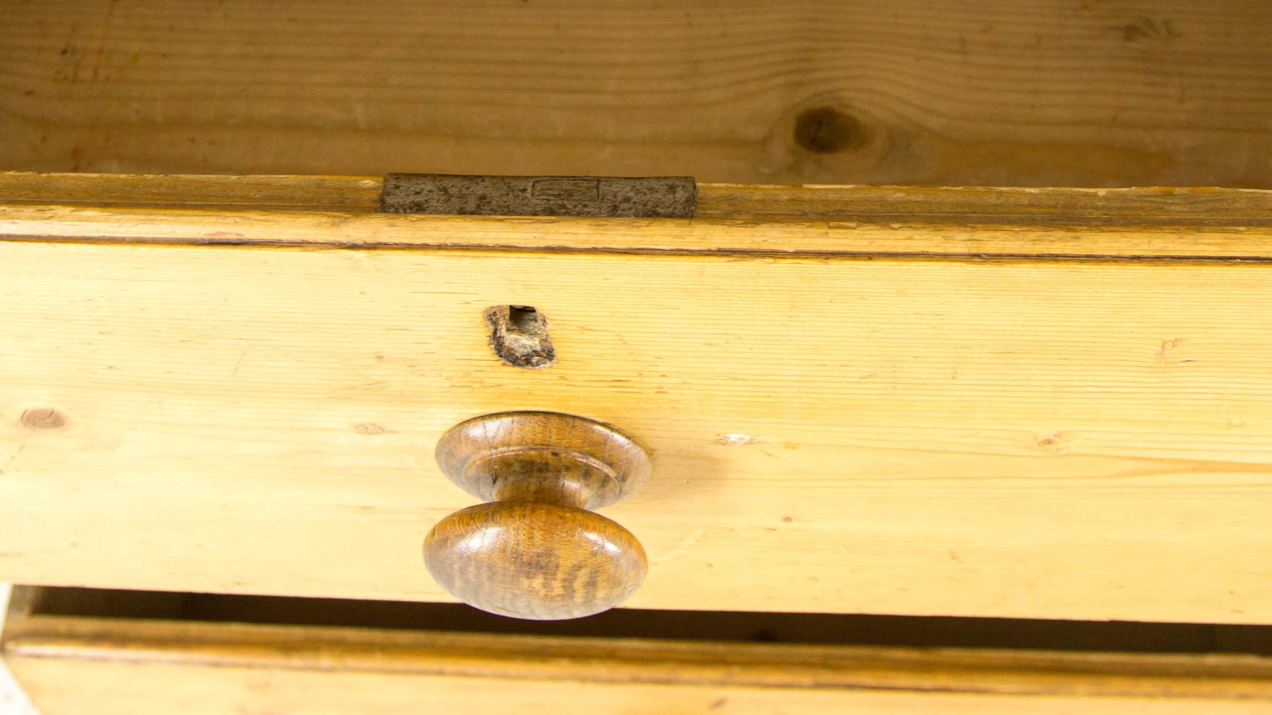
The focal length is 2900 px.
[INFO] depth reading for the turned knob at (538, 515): 0.669 metres.
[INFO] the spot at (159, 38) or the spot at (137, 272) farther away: The spot at (159, 38).
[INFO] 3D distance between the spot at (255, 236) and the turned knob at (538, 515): 0.100 metres.
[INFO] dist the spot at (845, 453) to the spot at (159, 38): 0.246 metres.
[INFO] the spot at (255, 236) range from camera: 0.627 metres.
